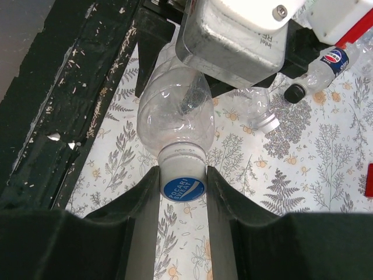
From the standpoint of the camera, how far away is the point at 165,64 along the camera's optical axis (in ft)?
0.622

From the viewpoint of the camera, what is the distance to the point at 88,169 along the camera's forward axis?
335mm

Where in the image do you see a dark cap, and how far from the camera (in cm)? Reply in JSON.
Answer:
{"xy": [295, 93], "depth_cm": 38.6}

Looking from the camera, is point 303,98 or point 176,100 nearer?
point 176,100

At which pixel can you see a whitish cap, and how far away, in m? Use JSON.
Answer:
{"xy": [269, 124], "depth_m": 0.354}

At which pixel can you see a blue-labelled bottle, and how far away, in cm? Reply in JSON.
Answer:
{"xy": [326, 60], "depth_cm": 38.0}

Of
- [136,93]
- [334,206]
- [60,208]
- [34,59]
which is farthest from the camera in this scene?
[334,206]

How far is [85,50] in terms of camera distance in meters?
0.368

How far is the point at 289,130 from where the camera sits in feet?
1.342

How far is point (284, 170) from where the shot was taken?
394mm

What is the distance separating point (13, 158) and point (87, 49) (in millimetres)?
198

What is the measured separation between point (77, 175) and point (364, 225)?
35.4 centimetres

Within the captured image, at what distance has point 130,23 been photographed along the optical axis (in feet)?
1.305

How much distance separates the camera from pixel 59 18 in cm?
36.6

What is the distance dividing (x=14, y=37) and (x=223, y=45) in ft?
1.322

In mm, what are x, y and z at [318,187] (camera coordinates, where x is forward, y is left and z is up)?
(401, -232, -80)

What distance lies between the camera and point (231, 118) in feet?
1.285

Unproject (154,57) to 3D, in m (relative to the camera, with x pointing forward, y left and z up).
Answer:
(0.177, 0.025, 0.066)

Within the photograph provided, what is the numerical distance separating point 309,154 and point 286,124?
6.9cm

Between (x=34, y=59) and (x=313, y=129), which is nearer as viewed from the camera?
(x=34, y=59)
